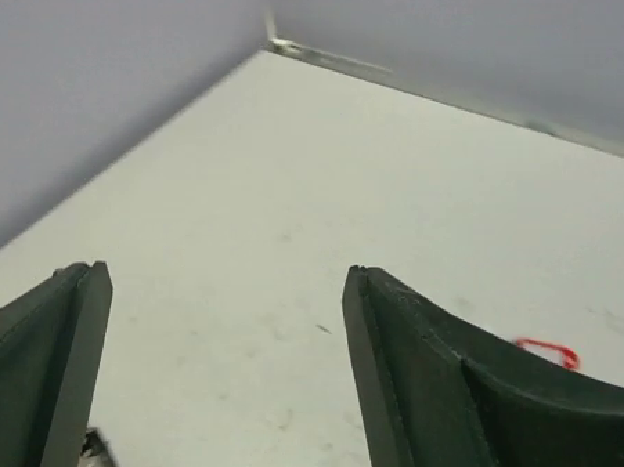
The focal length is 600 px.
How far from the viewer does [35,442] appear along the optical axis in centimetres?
9.7

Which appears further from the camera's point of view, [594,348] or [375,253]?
[375,253]

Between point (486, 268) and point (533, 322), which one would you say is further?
point (486, 268)

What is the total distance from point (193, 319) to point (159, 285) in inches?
2.49

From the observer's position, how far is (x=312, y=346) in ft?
1.829

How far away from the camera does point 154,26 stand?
773 mm

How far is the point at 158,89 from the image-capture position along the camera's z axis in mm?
823

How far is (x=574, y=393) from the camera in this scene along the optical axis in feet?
0.249

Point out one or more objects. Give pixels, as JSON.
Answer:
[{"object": "red-tagged key", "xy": [548, 353]}]

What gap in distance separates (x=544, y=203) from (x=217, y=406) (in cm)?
38.6

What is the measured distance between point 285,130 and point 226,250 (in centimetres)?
21.3

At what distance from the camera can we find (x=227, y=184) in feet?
2.382

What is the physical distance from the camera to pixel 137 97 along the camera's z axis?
79.8 centimetres

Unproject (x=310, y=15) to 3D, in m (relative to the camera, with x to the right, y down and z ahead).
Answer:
(-0.003, -0.325, 0.886)

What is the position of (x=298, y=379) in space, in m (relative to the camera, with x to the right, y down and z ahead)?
(-0.014, 0.127, 0.537)

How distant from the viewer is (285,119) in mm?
804

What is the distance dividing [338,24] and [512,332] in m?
0.518

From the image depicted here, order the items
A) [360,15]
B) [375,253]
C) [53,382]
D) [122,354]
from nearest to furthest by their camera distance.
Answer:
[53,382]
[122,354]
[375,253]
[360,15]
